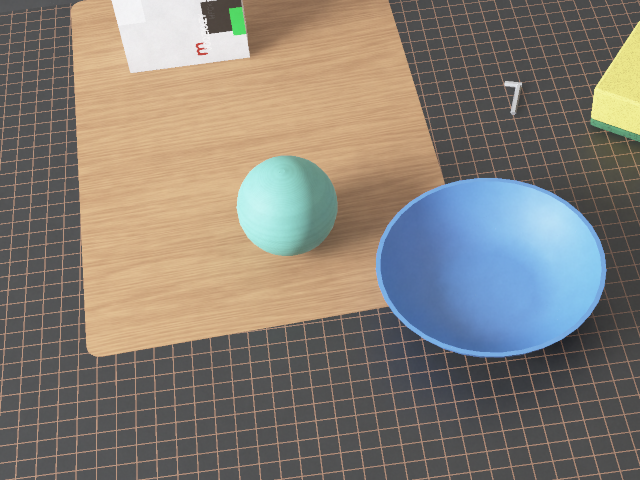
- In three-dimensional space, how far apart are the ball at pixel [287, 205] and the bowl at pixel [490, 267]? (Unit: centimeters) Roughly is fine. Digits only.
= 14
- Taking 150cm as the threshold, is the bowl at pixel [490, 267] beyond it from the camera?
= No.
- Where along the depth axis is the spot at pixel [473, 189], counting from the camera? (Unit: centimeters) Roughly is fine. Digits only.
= 85
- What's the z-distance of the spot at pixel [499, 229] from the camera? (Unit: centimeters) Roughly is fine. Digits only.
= 85
